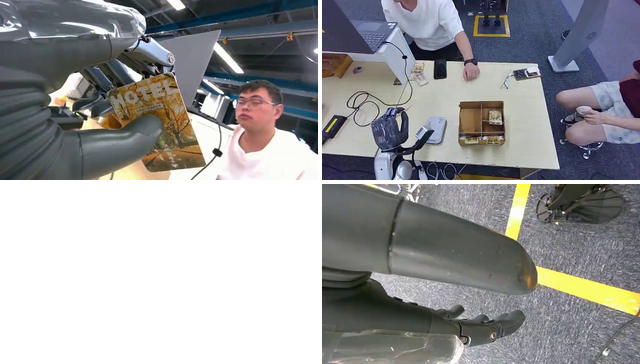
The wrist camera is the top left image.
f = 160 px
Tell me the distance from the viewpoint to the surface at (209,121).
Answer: 457 millimetres
